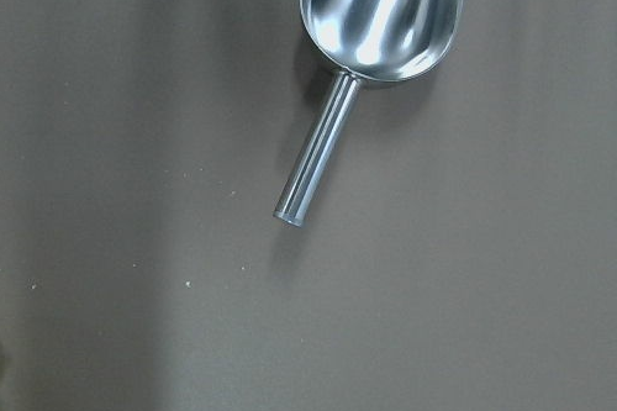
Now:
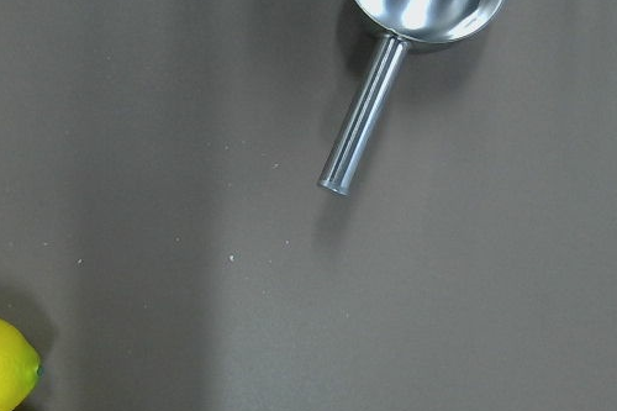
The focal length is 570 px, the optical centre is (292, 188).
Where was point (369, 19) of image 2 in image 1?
[325, 56]
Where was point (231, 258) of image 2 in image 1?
[187, 284]
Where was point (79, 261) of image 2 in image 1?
[33, 286]
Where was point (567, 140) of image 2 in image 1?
[511, 171]
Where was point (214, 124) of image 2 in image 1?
[172, 151]
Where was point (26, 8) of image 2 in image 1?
out of view
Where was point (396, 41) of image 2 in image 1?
[350, 78]
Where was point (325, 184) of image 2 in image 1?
[280, 216]
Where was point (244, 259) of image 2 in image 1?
[201, 285]
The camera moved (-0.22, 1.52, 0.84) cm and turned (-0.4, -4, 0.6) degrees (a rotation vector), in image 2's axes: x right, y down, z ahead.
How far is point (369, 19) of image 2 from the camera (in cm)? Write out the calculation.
In image 1: (325, 56)
Lens distortion: small
Without the rotation = (325, 56) rotated by (0.4, 4, -0.6) degrees = (364, 50)
Shift in y = 50 - 19 = 31 px
Pixels from centre = 50 - 188 = -138 px
Depth = (focal length * move down - pixels from centre * move ahead) / shift = (570 * 1.52 - (-138) * 0.84) / 31 = (866.4 - (-115.92)) / 31 = 982.32 / 31 = 31.7 cm
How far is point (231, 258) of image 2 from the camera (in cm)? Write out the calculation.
In image 1: (187, 284)
Lens distortion: small
Without the rotation = (187, 284) rotated by (0.4, 4, -0.6) degrees = (229, 280)
Shift in y = 280 - 258 = 22 px
Pixels from centre = 280 - 188 = 92 px
Depth = (focal length * move down - pixels from centre * move ahead) / shift = (570 * 1.52 - 92 * 0.84) / 22 = (866.4 - 77.28) / 22 = 789.12 / 22 = 35.9 cm
